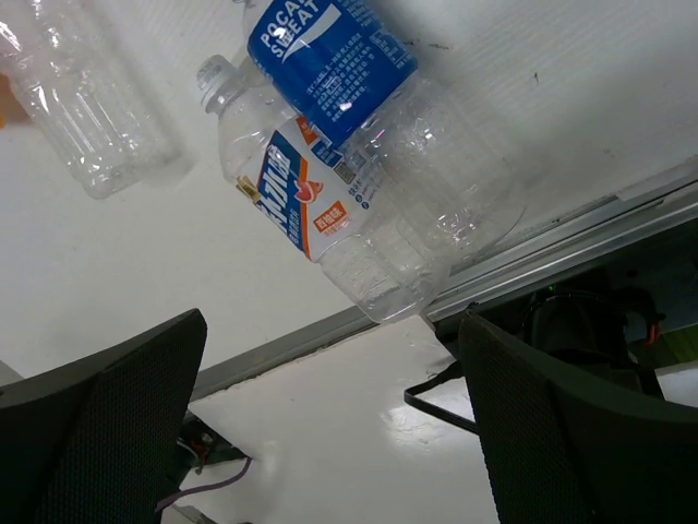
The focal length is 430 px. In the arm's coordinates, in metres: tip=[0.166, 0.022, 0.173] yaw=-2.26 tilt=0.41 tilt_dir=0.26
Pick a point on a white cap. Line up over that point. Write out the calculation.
White cap: pixel (216, 71)
Where the gripper would land: (426, 147)
Offset right in the image ≈ -0.123 m
Offset up in the image ≈ 0.044 m
Image right, in the arm's axes = (cos(yaw), sin(yaw)) = (cos(-2.26), sin(-2.26)) = (-0.636, -0.772)
Image up, in the arm's axes = (-sin(yaw), cos(yaw)) = (0.772, -0.636)
Move = offset right * image right + offset up * image up = -0.123 * (-0.636, -0.772) + 0.044 * (0.772, -0.636) = (0.112, 0.067) m
New position = tip + move = (0.166, 0.022) + (0.112, 0.067) = (0.278, 0.089) m
Distance to move = sqrt(0.112^2 + 0.067^2) = 0.131 m
Already lined up (within 0.02 m)? 0.131 >= 0.02, so no
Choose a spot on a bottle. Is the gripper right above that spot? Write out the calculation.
Bottle: pixel (333, 210)
Where the gripper would land: (426, 147)
Offset right in the image ≈ -0.040 m
Offset up in the image ≈ -0.020 m
Image right, in the arm's axes = (cos(yaw), sin(yaw)) = (cos(-2.26), sin(-2.26)) = (-0.636, -0.772)
Image up, in the arm's axes = (-sin(yaw), cos(yaw)) = (0.772, -0.636)
Move = offset right * image right + offset up * image up = -0.040 * (-0.636, -0.772) + (-0.020) * (0.772, -0.636) = (0.010, 0.044) m
New position = tip + move = (0.166, 0.022) + (0.010, 0.044) = (0.176, 0.066) m
Distance to move = sqrt(0.010^2 + 0.044^2) = 0.045 m
Lined up (within 0.02 m)? 0.045 >= 0.02, so no
